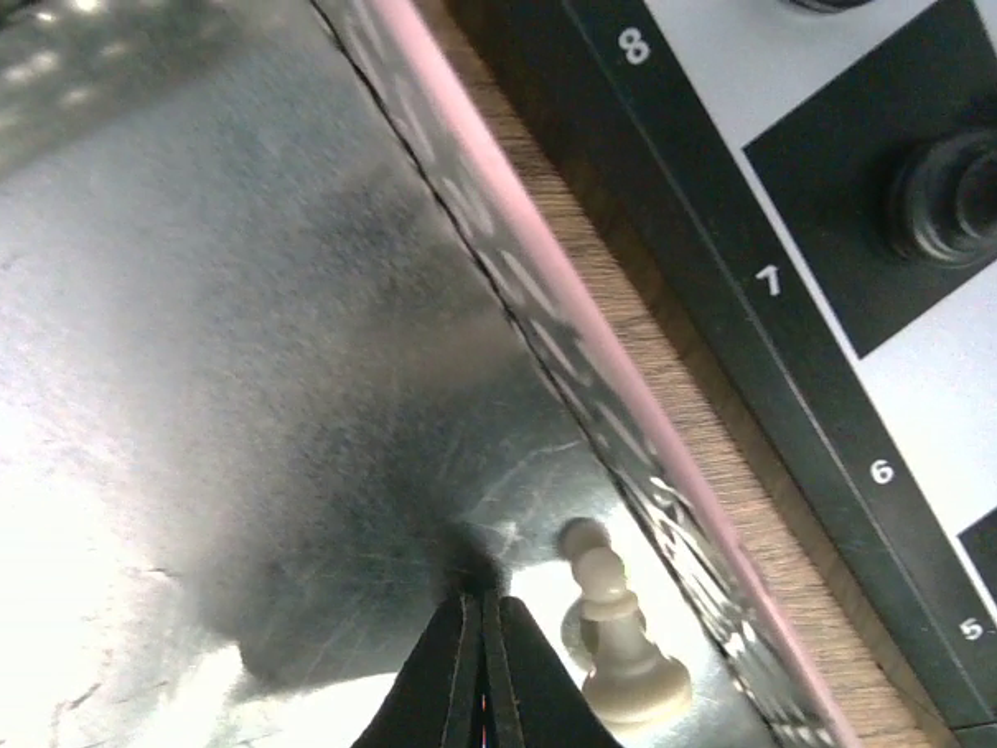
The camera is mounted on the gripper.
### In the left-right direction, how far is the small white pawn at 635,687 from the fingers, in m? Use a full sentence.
Measured sideways from the fingers, the position of the small white pawn at 635,687 is 0.022 metres to the right.

